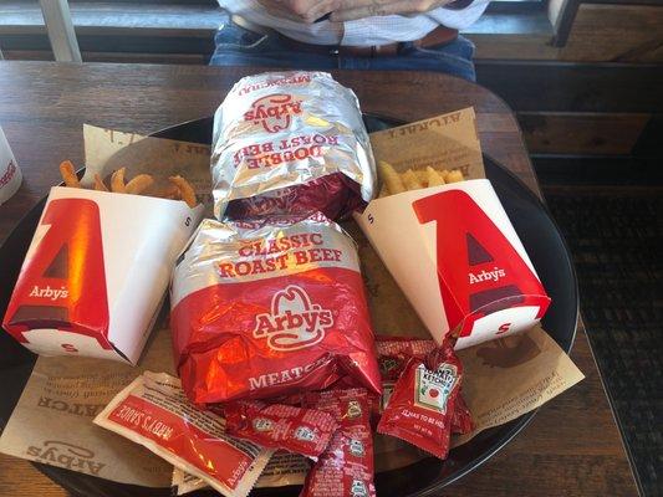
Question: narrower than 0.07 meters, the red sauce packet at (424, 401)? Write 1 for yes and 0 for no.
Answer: 1

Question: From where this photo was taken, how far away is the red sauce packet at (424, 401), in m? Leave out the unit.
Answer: 0.557

